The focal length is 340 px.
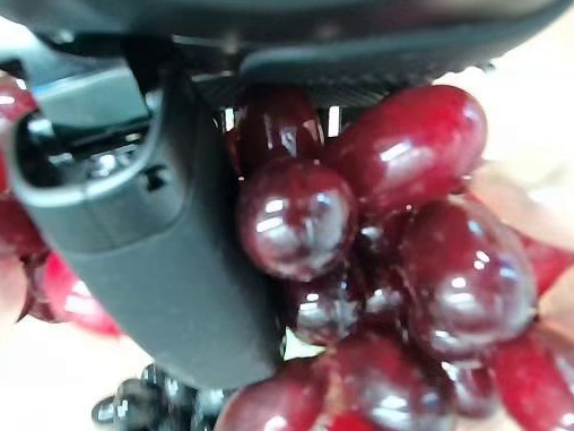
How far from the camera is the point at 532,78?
0.641 feet

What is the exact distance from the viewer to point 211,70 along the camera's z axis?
0.198 ft

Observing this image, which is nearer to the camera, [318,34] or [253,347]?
[318,34]

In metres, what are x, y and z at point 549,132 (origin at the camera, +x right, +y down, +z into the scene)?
(0.141, -0.045, 0.191)

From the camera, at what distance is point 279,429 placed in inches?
3.20

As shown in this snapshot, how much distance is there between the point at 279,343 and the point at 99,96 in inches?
2.60

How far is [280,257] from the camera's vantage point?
0.198 feet

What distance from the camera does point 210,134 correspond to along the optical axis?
6.1cm

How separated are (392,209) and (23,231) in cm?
8.7

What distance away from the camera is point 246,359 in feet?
0.247

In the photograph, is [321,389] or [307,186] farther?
[321,389]

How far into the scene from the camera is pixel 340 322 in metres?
0.079

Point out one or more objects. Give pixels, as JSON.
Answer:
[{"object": "red grapes", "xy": [400, 229]}]

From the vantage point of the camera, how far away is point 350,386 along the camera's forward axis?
0.080m

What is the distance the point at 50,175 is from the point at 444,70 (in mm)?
69

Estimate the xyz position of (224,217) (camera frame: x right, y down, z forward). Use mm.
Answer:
(-12, 0, 62)

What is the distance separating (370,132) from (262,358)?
0.180 feet
